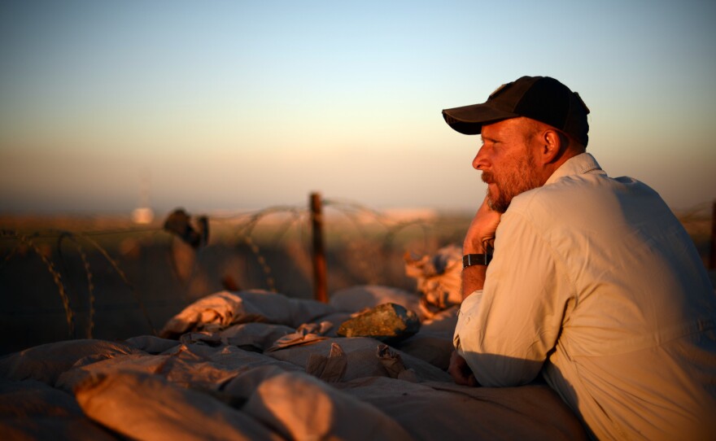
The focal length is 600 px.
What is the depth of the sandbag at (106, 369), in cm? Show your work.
Edge pixels: (56, 382), (169, 356)
Physical span ≈ 39.4 cm
Apparent span = √((169 - 56)² + (382 - 356)²) = 116 px
Depth = focal length × physical span / apparent span = 600 × 39.4 / 116 = 203.8 cm
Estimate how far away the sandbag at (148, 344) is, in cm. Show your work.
Edge pixels: (123, 342), (179, 343)
Physical span ≈ 24.3 cm
Apparent span = √((179 - 123)² + (343 - 342)²) = 56 px
Depth = focal length × physical span / apparent span = 600 × 24.3 / 56 = 260.4 cm
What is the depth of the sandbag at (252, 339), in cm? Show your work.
Edge pixels: (219, 335), (295, 329)
Physical span ≈ 37.1 cm
Apparent span = √((295 - 219)² + (335 - 329)²) = 76 px
Depth = focal length × physical span / apparent span = 600 × 37.1 / 76 = 292.9 cm
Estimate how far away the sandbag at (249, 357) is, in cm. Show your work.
Edge pixels: (208, 348), (302, 371)
Physical span ≈ 37.6 cm
Apparent span = √((302 - 208)² + (371 - 348)²) = 97 px
Depth = focal length × physical span / apparent span = 600 × 37.6 / 97 = 232.6 cm
